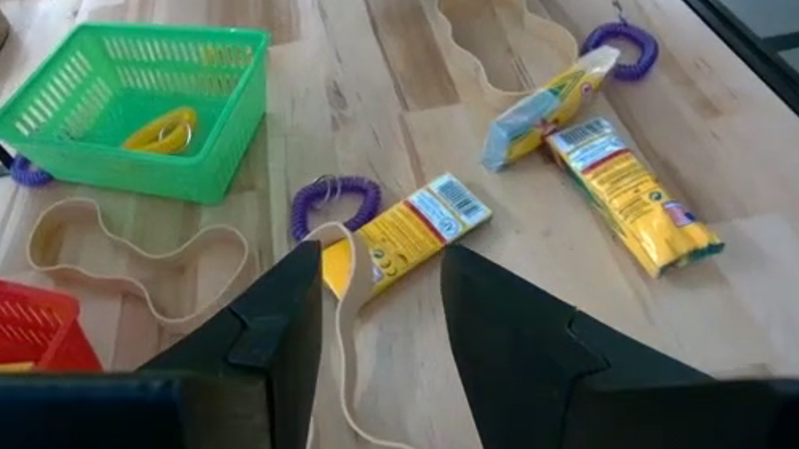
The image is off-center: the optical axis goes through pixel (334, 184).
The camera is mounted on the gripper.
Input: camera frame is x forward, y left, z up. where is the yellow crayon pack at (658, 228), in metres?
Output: (0.246, -0.155, -0.021)
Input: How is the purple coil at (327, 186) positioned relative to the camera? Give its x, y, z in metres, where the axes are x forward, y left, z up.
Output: (0.313, 0.004, -0.002)
